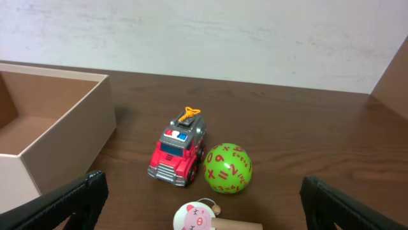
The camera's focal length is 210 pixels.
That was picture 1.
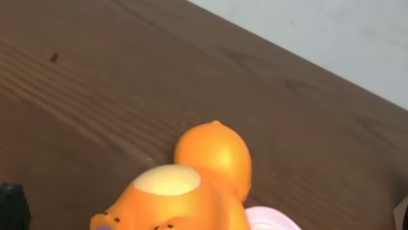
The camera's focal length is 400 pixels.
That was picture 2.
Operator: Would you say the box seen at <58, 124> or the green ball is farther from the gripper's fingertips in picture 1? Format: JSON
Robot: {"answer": "box"}
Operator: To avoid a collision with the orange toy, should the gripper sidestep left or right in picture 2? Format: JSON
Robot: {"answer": "right"}
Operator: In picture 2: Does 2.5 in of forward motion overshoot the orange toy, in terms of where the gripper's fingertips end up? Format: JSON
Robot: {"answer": false}
